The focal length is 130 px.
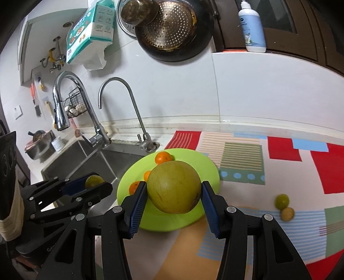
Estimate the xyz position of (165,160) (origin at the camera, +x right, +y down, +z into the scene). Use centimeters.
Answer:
(-1.9, 2.9, 30.4)

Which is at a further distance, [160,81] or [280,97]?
[160,81]

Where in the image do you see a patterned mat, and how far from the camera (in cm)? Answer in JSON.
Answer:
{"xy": [279, 163], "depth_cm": 24.5}

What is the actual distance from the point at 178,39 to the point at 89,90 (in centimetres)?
54.3

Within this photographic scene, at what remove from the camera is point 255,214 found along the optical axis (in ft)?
0.58

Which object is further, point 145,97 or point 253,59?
point 145,97

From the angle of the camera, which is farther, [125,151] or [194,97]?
[125,151]

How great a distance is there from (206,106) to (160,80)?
0.545 feet

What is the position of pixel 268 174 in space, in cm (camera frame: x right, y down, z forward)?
(20.9, 5.8, 23.4)

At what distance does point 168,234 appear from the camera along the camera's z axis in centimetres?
18.9

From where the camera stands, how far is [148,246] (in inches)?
6.78

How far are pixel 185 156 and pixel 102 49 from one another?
455mm

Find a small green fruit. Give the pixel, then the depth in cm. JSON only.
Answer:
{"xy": [281, 200], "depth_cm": 15.7}

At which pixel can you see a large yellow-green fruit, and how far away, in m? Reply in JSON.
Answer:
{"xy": [174, 186], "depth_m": 0.097}

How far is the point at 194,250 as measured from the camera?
6.23 inches

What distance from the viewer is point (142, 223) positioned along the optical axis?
0.20 m

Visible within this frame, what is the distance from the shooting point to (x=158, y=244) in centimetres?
17.5

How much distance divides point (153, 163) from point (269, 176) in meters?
0.28

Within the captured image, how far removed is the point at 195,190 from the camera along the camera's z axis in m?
0.10

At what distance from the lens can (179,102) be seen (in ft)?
1.33
